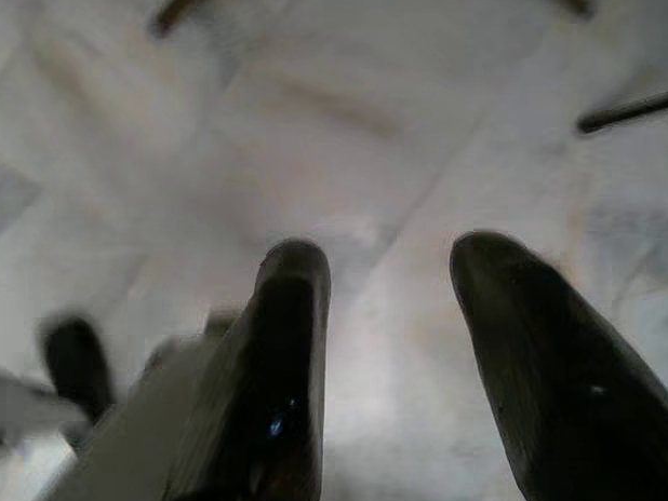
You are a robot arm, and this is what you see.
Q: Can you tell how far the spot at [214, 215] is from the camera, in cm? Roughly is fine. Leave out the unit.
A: 62
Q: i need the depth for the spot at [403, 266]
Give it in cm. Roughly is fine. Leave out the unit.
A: 63
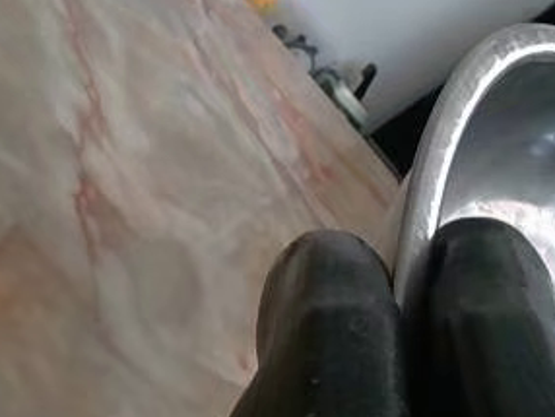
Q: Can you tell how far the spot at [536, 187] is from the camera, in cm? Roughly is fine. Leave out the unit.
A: 18
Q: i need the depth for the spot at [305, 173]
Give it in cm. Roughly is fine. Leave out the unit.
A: 64
